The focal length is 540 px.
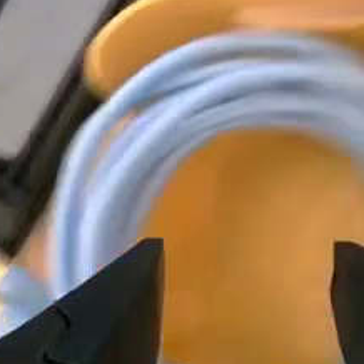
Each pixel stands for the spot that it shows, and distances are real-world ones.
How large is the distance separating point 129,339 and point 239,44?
0.388ft

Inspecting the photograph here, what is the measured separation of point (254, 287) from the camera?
229 mm

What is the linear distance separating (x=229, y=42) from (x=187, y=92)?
0.02 metres

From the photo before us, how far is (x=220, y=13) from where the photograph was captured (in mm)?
177

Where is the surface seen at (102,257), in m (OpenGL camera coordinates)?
(-0.026, -0.025, -0.180)

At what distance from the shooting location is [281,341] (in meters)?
0.22

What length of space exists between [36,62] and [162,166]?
1409 millimetres

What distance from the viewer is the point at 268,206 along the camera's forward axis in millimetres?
231

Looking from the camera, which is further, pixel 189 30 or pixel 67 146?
pixel 67 146

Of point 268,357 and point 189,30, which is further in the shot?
point 268,357

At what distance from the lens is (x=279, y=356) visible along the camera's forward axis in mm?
218

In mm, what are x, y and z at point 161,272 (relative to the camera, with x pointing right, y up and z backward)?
(-4, -17, -101)

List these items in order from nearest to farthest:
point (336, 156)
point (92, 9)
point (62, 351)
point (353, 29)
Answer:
point (62, 351) → point (353, 29) → point (336, 156) → point (92, 9)

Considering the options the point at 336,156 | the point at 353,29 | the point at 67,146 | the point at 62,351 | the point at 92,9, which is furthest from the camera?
the point at 92,9

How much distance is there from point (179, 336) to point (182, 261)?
1.25 inches

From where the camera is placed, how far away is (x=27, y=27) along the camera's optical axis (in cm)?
153.1

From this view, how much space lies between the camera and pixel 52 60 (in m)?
1.46

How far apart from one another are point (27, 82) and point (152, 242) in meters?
1.49

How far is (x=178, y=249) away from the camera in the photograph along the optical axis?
23.2 cm

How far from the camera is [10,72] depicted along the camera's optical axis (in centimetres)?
154.1

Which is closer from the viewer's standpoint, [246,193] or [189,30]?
[189,30]

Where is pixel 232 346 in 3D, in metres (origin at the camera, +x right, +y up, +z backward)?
(0.021, -0.069, -0.227)

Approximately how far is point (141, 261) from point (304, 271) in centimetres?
14.1
